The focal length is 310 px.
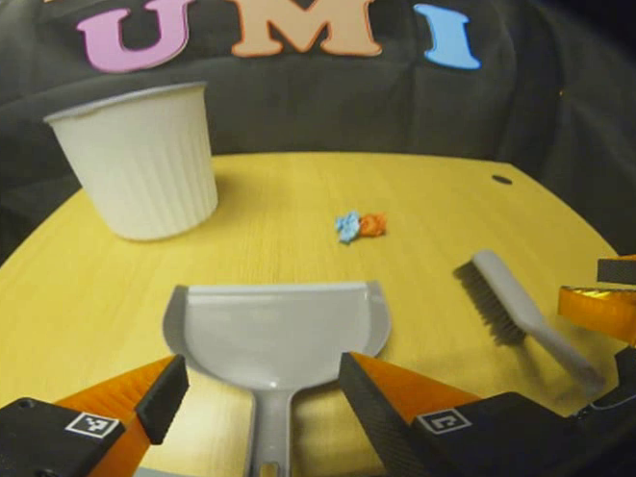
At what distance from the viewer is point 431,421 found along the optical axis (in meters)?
0.07

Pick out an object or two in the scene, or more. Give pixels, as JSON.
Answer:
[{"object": "dustpan", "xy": [276, 334]}]

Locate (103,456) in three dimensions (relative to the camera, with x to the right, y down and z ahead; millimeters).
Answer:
(-52, 65, 45)

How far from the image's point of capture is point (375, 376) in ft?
0.38

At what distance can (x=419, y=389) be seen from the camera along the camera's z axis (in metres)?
0.10

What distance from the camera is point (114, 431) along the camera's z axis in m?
0.06

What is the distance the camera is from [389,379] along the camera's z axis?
4.42 inches

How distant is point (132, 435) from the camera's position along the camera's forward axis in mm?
66

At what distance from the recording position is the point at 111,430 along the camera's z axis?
0.179ft

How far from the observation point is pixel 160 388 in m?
0.10
